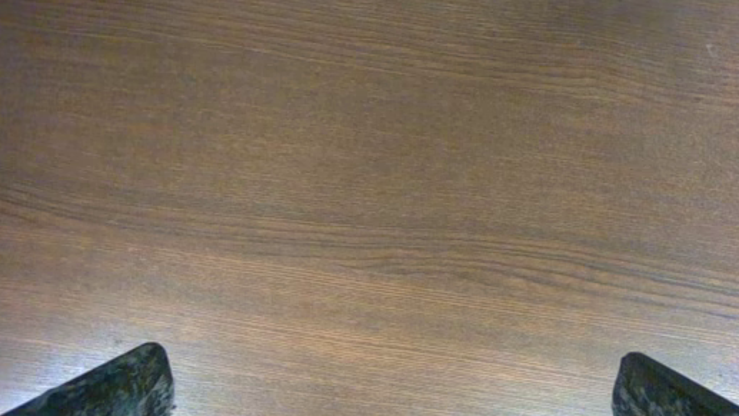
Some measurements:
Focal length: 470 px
point (278, 208) camera depth - 40 centimetres
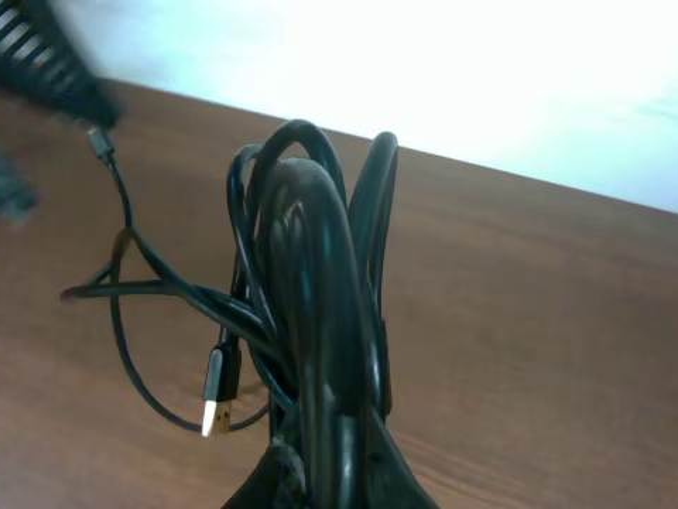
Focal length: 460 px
point (33, 328) camera depth - 47 centimetres
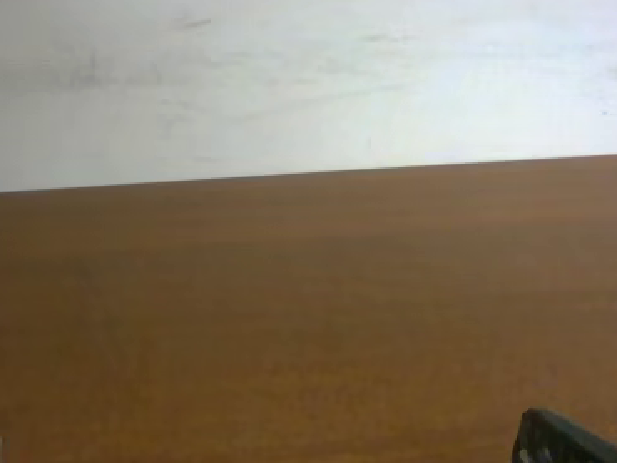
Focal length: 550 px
point (181, 437) camera depth - 30 centimetres
